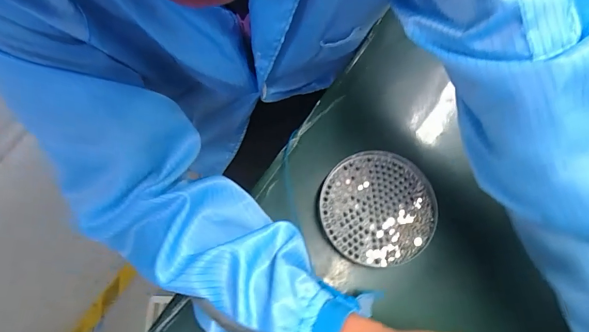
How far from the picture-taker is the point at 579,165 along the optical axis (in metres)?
0.210

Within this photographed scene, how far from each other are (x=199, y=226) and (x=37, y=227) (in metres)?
1.117

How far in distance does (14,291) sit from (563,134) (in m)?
1.343

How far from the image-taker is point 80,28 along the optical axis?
25.7cm

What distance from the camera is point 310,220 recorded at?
15.11 inches

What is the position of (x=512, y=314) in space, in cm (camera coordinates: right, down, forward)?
(20.6, 14.0, 34.8)

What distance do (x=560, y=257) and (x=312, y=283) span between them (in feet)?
0.558

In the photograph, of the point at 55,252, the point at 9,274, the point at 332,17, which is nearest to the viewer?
the point at 332,17

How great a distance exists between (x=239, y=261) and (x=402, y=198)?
18.5 cm

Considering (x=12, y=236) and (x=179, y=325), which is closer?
(x=179, y=325)

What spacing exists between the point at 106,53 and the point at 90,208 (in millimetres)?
129

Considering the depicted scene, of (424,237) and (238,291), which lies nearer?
(238,291)

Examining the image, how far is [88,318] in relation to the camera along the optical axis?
1027 millimetres

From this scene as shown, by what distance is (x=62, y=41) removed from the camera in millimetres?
260

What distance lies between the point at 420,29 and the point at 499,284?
0.859 feet

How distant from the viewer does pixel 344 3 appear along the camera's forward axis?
0.289 metres

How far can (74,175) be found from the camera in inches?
12.27

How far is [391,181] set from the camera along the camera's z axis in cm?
38.1

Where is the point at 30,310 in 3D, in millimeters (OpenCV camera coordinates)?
(-776, 424, 1081)

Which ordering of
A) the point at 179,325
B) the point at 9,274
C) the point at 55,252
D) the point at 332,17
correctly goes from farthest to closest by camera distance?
the point at 55,252
the point at 9,274
the point at 179,325
the point at 332,17

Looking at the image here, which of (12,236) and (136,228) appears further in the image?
(12,236)

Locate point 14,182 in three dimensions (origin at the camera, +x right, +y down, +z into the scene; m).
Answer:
(-0.868, 0.052, 1.139)

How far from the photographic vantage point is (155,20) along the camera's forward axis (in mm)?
287
